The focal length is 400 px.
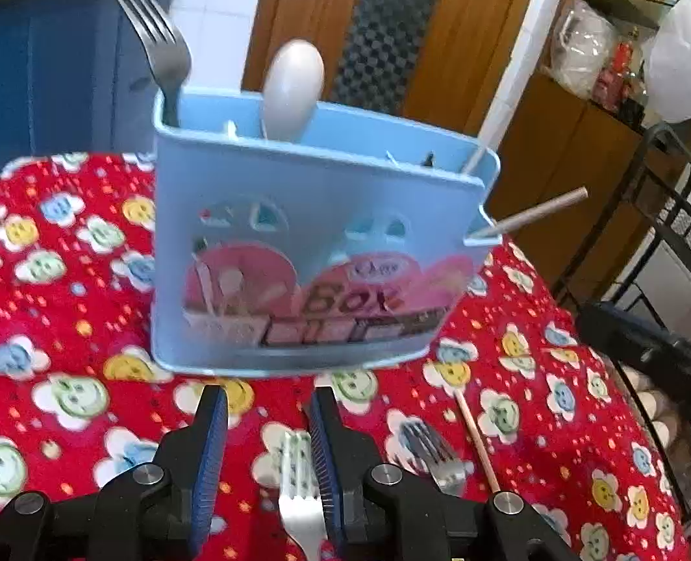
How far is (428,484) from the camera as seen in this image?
7.8 centimetres

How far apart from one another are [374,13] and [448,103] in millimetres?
410

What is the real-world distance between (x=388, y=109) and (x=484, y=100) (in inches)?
14.49

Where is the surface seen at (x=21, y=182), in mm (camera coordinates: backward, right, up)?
(-276, -296, 98)

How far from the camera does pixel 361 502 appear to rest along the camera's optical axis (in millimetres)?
74

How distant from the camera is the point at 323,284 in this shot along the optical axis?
0.186 meters

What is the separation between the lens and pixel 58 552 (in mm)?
51

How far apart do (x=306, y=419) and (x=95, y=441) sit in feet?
0.349

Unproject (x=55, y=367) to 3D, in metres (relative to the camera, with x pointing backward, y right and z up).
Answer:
(-0.178, -0.160, -0.049)

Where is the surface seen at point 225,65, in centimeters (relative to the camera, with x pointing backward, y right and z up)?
(-119.5, -38.3, 74.6)

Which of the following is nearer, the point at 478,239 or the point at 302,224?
the point at 302,224

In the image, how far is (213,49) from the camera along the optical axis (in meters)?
1.150

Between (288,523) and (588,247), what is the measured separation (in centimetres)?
53.5

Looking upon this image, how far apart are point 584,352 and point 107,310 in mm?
410

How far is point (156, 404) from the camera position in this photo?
174 mm

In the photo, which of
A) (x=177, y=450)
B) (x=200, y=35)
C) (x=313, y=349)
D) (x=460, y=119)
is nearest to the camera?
(x=177, y=450)

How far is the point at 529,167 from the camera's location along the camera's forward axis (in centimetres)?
111.2

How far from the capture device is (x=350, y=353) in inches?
9.46

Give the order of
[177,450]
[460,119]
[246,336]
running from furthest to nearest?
1. [460,119]
2. [246,336]
3. [177,450]

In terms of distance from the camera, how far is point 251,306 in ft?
0.613

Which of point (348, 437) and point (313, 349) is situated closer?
point (348, 437)

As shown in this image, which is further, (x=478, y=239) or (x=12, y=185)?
(x=12, y=185)

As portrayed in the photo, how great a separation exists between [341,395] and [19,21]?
70.7 cm
